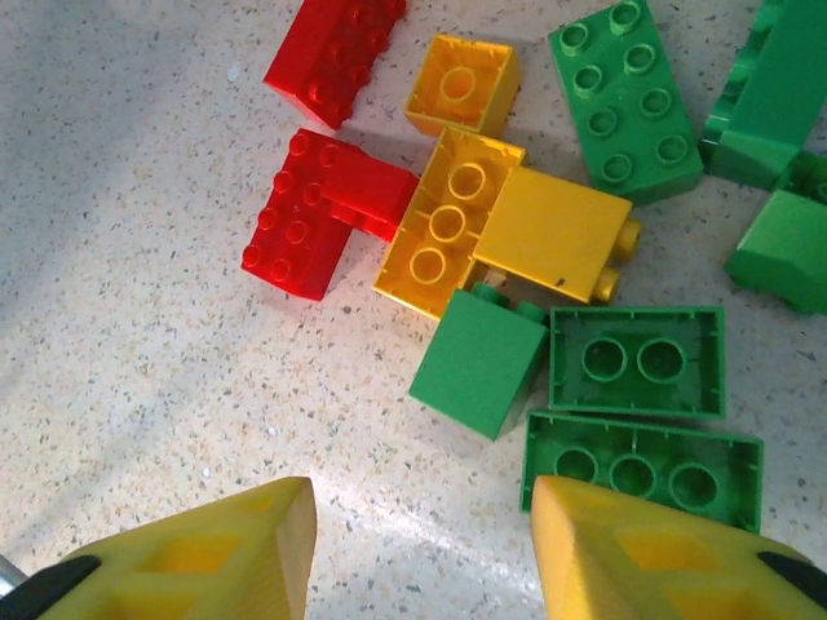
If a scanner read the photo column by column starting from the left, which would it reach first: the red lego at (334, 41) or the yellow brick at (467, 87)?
the red lego
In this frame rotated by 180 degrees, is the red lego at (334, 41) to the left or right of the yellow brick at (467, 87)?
right
